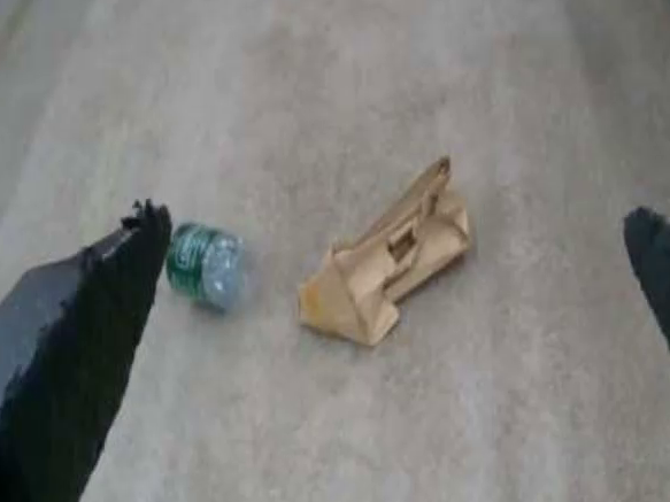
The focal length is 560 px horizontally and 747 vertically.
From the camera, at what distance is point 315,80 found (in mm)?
746

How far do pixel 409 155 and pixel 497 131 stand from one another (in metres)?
0.10

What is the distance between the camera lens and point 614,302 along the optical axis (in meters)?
0.48

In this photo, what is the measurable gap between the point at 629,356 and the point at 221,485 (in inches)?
14.12

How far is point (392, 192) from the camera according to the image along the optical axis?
24.12 inches

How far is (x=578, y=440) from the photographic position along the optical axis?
1.423 feet

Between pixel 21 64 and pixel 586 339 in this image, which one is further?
pixel 21 64

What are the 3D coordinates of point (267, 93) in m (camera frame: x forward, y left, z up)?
(0.765, 0.092, 0.162)

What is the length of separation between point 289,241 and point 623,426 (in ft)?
1.16

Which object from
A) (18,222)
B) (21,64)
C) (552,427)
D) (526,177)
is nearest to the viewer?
(552,427)

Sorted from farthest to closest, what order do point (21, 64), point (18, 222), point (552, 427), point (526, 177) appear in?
point (21, 64), point (18, 222), point (526, 177), point (552, 427)

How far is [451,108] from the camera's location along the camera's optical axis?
0.65 meters

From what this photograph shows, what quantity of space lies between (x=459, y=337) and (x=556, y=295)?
3.62 inches

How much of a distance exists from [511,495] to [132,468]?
0.35 metres

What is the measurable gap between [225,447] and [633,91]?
50.0 centimetres

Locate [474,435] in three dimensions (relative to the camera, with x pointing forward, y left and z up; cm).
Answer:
(46.0, -11.5, -11.4)

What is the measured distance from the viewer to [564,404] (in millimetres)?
450

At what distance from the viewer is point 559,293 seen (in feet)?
1.63

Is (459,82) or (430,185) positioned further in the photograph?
(459,82)

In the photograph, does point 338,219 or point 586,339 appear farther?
point 338,219

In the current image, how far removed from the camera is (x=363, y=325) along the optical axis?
20.57 inches

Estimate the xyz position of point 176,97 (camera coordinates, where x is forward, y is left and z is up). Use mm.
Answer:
(820, 231, 169)

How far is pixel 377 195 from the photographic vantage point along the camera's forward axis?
2.026ft
